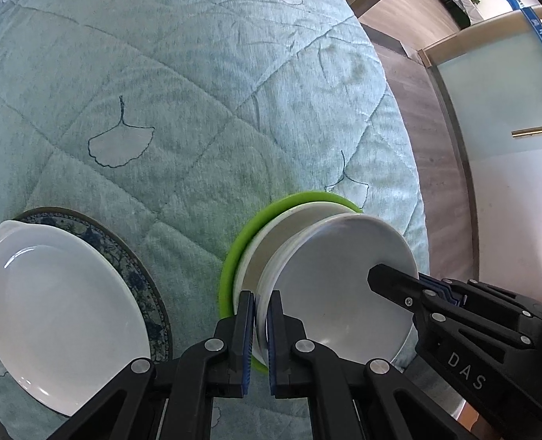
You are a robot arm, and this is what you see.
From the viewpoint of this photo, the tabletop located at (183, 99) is 16.2 centimetres away.
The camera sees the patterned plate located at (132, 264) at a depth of 13.5 centimetres.
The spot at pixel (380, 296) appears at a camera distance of 13.9 centimetres.
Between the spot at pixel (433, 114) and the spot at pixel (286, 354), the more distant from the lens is the spot at pixel (433, 114).
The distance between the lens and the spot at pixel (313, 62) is 21.1 centimetres.
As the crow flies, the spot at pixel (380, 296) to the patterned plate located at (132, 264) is 16.1 centimetres.
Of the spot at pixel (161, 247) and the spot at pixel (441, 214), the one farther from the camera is the spot at pixel (441, 214).
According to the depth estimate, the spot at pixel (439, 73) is 122.8 centimetres from the camera.
